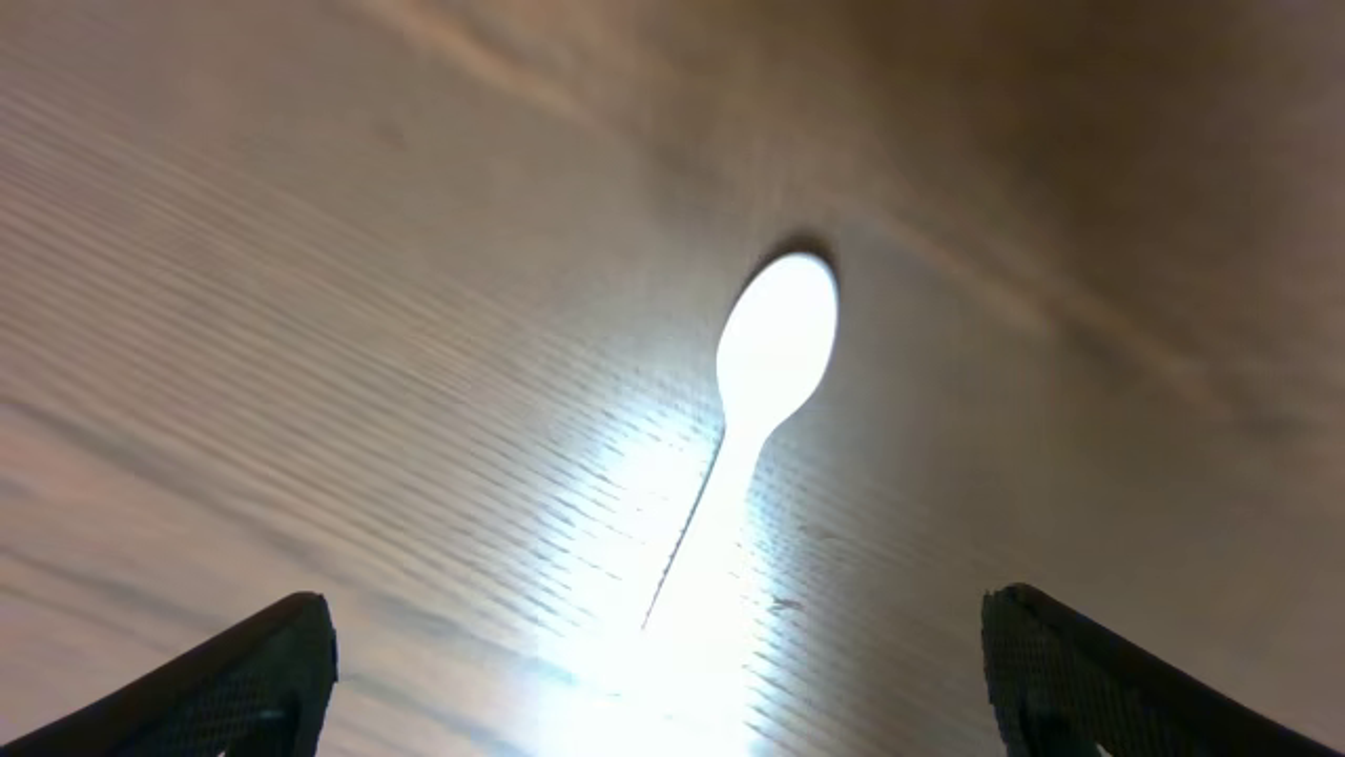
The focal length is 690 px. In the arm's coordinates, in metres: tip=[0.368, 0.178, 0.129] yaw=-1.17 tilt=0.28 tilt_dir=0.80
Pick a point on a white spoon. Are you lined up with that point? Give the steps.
White spoon: at (778, 337)
Spot straight below the gripper: (721, 400)
Gap right in the image: about 0.018 m
Gap up in the image: about 0.022 m
Image right, in the arm's axes = (cos(yaw), sin(yaw)) = (cos(-1.17), sin(-1.17)) = (0.390, -0.921)
Image up, in the arm's axes = (-sin(yaw), cos(yaw)) = (0.921, 0.390)
Move = gap right * image right + gap up * image up = 0.018 * (0.390, -0.921) + 0.022 * (0.921, 0.390) = (0.027, -0.008) m
New position = tip + move = (0.368, 0.178) + (0.027, -0.008) = (0.395, 0.170) m
Length of the move = sqrt(0.027^2 + (-0.008)^2) = 0.028 m
Lined up (within 0.02 m)? 0.028 >= 0.02, so no
